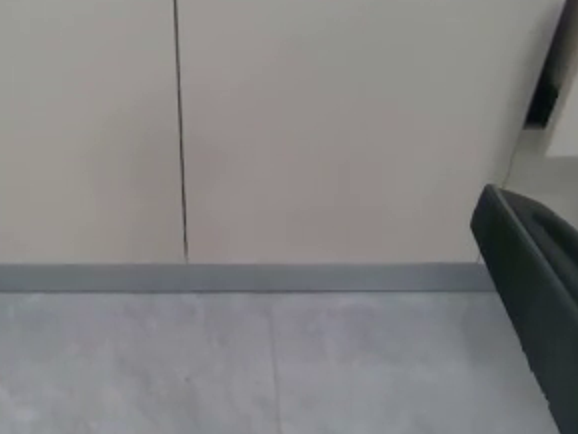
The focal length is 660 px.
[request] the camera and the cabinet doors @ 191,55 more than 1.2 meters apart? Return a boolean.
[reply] False
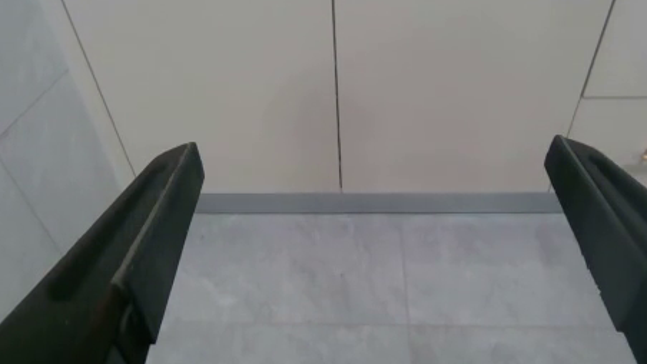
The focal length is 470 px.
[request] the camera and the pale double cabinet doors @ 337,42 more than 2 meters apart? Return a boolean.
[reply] False
